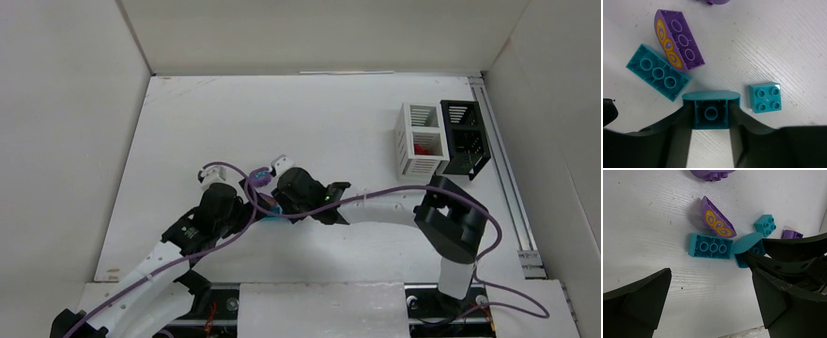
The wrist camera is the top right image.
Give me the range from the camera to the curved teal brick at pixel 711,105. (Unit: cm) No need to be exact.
14
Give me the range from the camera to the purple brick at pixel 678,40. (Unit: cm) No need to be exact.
14
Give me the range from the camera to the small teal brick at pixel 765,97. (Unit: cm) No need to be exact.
16
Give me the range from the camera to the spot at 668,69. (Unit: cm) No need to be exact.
15
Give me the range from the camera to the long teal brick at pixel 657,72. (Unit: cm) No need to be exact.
15
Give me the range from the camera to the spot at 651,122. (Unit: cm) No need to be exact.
18
